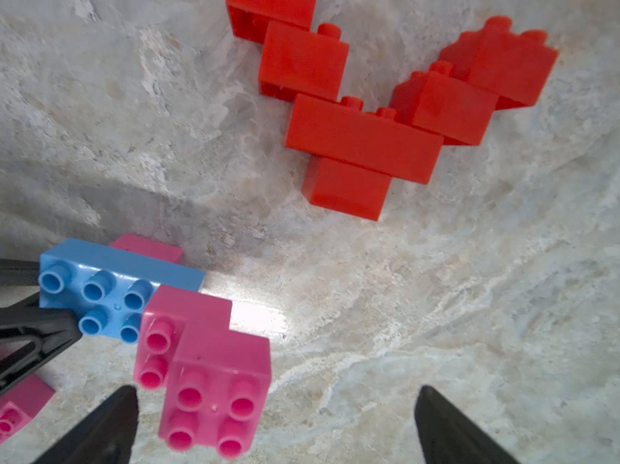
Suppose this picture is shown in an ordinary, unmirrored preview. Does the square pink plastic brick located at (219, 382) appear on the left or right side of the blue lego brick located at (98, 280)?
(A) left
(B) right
B
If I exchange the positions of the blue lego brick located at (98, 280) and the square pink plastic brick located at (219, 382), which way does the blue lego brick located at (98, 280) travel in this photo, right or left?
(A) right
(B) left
A
